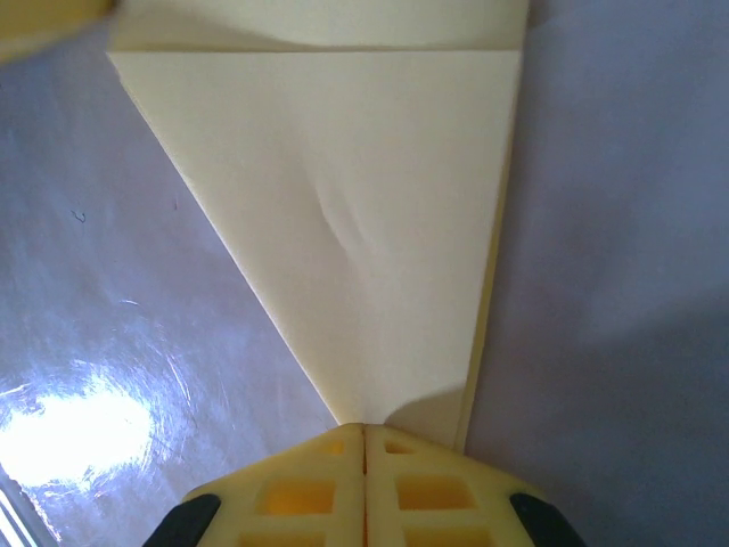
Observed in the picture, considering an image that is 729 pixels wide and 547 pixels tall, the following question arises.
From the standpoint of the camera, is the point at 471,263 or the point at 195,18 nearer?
the point at 471,263

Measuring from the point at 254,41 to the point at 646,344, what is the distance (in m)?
0.09

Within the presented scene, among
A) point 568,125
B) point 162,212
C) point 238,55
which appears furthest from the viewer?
point 162,212

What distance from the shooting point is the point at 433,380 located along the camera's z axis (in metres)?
0.08

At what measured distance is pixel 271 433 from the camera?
0.11 metres

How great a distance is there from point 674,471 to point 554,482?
18 millimetres

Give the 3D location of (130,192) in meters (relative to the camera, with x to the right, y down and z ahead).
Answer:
(-0.063, -0.023, 0.120)

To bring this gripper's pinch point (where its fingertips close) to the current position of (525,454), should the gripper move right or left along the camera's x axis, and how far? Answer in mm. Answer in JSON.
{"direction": "right", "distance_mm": 27}

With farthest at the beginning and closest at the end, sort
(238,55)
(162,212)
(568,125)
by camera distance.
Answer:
(162,212) → (238,55) → (568,125)

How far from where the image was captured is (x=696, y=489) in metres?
0.06

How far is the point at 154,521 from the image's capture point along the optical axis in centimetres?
15.5

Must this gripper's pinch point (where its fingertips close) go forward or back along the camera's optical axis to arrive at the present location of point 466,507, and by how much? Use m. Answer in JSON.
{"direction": "back", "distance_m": 0.026}

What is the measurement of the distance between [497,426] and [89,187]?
128 millimetres

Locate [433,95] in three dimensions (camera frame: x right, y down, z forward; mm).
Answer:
(11, -29, 70)

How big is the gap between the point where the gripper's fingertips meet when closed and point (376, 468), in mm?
23

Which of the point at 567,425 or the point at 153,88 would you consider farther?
the point at 153,88

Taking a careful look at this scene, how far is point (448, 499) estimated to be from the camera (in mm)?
71

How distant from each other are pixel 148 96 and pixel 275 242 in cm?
5.0

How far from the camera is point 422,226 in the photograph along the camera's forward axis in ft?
0.25

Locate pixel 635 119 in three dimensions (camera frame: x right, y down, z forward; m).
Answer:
(0.035, -0.021, 0.057)

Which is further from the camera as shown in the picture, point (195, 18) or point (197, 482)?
point (197, 482)

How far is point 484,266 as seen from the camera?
0.07 m

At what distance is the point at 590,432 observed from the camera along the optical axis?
0.07 metres

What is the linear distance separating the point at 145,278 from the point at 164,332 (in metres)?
0.02

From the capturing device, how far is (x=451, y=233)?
73mm

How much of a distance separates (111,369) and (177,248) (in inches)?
2.43

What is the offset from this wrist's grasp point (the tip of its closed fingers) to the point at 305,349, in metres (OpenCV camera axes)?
(-0.013, -0.020, 0.003)
